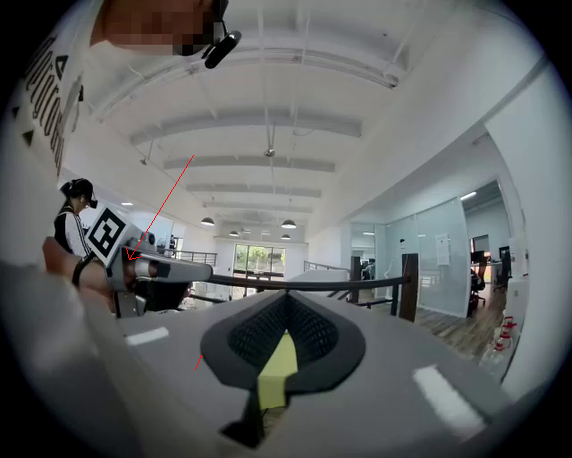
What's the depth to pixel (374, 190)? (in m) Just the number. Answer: 1.94
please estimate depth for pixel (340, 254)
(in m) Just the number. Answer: 3.71
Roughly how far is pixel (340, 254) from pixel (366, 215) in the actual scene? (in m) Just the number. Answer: 1.61
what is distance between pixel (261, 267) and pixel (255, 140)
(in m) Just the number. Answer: 5.23
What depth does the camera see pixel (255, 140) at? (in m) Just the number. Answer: 2.90
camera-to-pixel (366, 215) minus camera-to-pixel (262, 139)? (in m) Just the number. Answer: 1.18
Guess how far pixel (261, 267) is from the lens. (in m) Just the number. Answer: 6.20
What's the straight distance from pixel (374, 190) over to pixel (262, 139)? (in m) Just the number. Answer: 2.65
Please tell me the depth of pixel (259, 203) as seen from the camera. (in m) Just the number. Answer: 5.93
